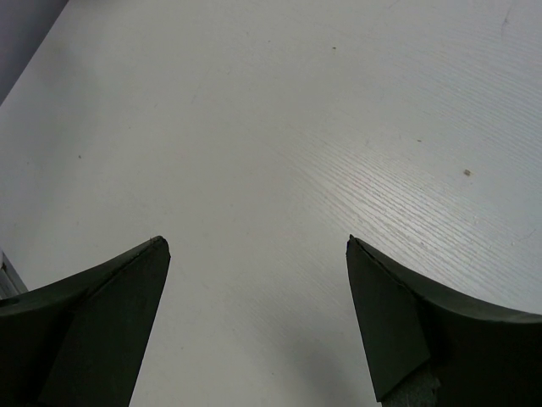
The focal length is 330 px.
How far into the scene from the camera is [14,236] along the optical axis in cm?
53.6

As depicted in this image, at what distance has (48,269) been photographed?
19.52 inches

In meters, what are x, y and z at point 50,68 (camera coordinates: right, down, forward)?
(-0.391, -0.248, 0.580)

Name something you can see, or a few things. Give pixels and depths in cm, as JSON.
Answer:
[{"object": "flat table", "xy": [271, 127], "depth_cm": 40.5}]

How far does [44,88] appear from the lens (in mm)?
575

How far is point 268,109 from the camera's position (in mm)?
411

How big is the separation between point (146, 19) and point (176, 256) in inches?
14.92

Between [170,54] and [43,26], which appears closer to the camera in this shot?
[170,54]

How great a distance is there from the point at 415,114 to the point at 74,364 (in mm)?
362

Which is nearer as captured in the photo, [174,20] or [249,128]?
[249,128]

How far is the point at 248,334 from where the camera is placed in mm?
370

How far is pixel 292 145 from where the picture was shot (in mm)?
391

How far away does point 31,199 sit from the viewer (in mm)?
537

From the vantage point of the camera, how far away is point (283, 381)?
1.140 ft

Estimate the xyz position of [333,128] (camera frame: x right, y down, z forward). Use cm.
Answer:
(7.0, -9.1, 37.7)

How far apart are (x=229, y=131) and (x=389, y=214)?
0.221m

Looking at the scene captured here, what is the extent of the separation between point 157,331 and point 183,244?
0.112 meters

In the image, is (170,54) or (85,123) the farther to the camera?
(85,123)
